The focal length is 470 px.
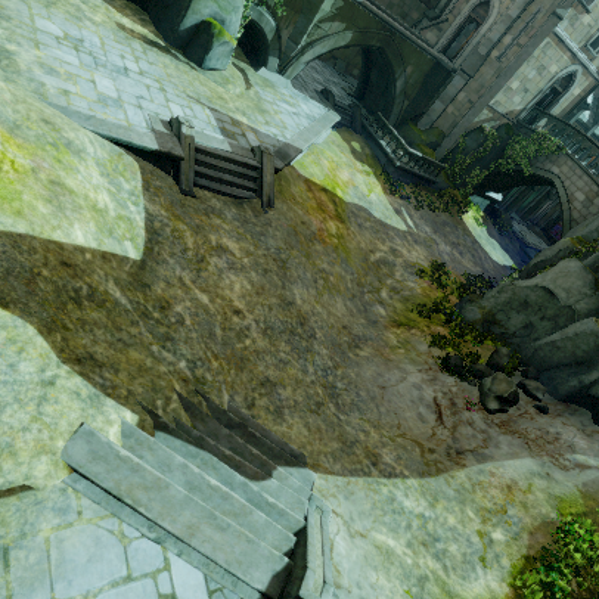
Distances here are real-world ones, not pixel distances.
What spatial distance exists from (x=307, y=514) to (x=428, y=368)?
25.2 feet

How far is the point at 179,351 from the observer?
970cm

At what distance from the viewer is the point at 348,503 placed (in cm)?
962

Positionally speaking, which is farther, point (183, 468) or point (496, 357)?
point (496, 357)

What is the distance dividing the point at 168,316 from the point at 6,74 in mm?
7230

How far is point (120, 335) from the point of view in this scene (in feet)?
28.4

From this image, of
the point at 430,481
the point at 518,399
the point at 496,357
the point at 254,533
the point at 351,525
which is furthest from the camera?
the point at 496,357

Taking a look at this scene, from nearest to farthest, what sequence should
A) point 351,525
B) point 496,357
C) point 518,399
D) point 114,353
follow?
point 114,353 < point 351,525 < point 518,399 < point 496,357

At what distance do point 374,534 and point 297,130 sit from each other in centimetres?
1631

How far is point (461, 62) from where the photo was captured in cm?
2825

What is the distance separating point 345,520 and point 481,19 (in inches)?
1156

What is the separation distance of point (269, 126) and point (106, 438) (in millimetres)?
15070

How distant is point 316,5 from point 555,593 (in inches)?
901

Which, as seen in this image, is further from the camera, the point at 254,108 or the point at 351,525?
the point at 254,108

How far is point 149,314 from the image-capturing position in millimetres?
9815

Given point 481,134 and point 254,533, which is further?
point 481,134

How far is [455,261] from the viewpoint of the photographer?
25.0 meters

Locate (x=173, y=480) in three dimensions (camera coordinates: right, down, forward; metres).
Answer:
(-1.89, 2.72, 7.12)

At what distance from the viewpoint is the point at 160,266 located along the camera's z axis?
1119 centimetres

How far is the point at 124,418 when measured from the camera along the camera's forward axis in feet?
24.1

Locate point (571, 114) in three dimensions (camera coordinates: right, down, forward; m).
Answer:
(19.23, -13.06, 33.06)

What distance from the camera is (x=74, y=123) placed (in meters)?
11.5

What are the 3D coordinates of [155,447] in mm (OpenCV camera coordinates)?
(-2208, 2281, 7291)
